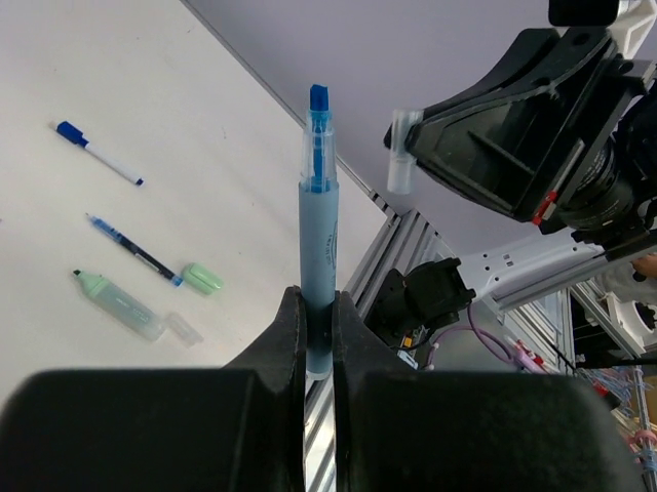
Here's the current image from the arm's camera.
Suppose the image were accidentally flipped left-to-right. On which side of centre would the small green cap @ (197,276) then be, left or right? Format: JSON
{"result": "right"}
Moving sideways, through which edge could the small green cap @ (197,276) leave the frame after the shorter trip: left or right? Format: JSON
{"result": "left"}
